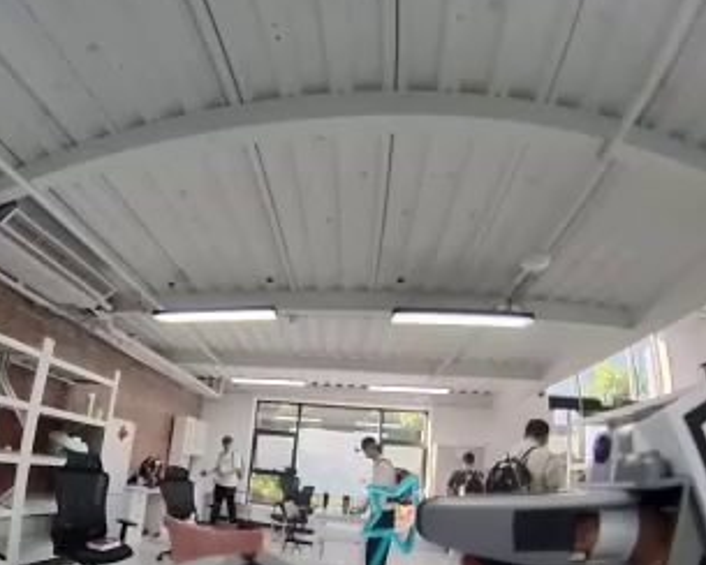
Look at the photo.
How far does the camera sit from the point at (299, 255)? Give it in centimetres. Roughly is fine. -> 288 centimetres, roughly.
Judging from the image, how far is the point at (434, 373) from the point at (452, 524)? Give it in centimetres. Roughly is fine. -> They're about 492 centimetres apart.
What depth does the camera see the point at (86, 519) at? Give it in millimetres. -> Its depth is about 1680 millimetres.
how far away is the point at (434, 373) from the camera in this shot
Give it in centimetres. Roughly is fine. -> Roughly 482 centimetres.
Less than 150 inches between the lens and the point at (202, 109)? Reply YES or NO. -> YES
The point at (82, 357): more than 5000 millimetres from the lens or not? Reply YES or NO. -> NO
